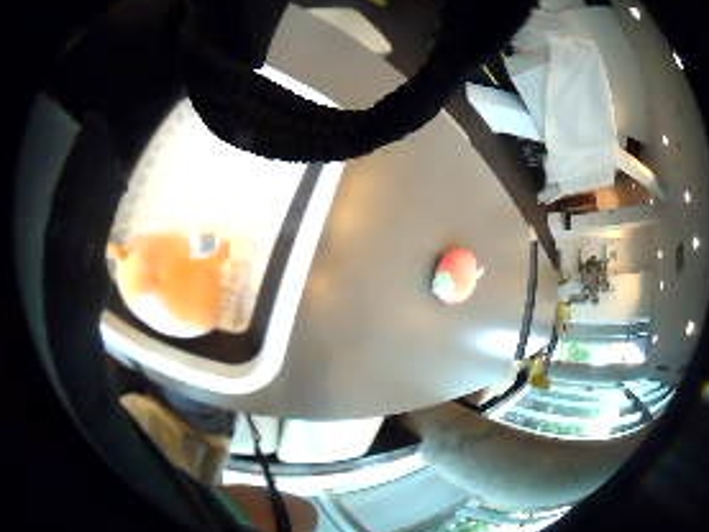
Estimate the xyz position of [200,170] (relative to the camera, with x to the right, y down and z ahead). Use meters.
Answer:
(-0.216, -0.128, 0.202)

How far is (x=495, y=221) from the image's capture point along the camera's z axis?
64.0 centimetres

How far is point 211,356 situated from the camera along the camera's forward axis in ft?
0.612

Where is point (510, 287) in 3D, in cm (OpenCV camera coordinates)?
(75.8, 12.4, 77.5)

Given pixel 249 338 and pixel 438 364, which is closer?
pixel 249 338

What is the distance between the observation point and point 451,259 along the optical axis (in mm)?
435

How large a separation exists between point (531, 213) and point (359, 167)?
17.138 ft

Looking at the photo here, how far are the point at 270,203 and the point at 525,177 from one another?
5.800 meters

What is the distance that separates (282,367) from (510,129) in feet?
14.379

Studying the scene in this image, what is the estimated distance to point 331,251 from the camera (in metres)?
0.330

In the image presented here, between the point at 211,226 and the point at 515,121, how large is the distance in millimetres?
4238

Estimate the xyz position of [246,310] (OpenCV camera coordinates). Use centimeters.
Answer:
(-14.7, 6.4, 24.4)

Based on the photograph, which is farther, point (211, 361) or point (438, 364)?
point (438, 364)

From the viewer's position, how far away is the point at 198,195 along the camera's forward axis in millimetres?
204

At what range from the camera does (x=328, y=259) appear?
0.329m

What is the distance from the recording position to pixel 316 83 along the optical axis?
10.57 inches

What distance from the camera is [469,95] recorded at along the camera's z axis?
2206 mm

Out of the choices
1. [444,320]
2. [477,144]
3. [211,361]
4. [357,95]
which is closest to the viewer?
[211,361]

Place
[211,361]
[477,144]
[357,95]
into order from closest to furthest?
[211,361]
[357,95]
[477,144]

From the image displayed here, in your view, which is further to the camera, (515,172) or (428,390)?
(515,172)

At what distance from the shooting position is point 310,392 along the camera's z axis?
0.334 m

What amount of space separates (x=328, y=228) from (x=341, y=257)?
0.178 feet

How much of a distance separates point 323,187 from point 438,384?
2.163 feet
